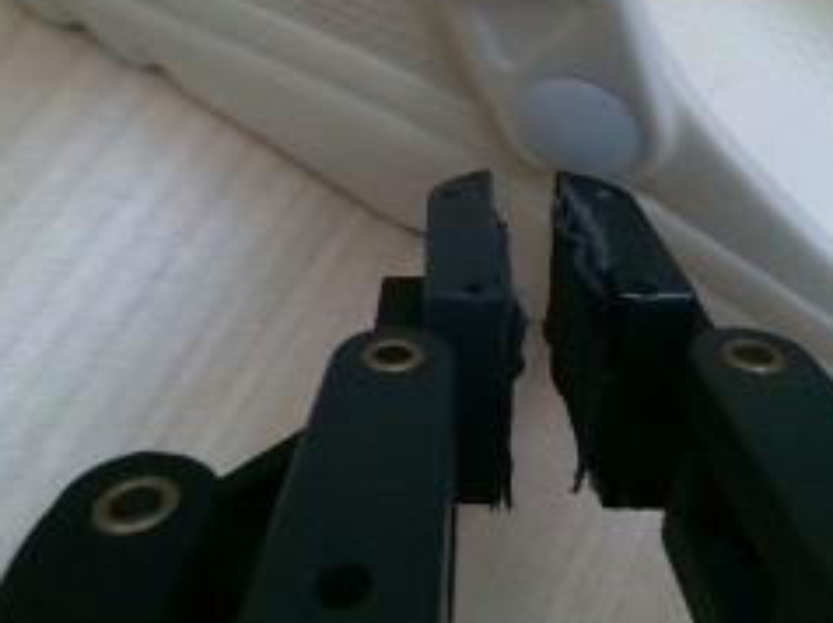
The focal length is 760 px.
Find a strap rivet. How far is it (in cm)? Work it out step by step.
Position in the image: (582, 124)
Edges: (523, 126), (635, 126)
Size in the image = 635 - 523 = 112 px
Physical size ≈ 1.3 cm
Distance from the camera = focal length · physical size / size in the image = 760 · 1.3 / 112 = 8.8 cm
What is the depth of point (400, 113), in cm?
10.8
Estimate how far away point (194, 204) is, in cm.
13.5
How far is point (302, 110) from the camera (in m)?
0.13
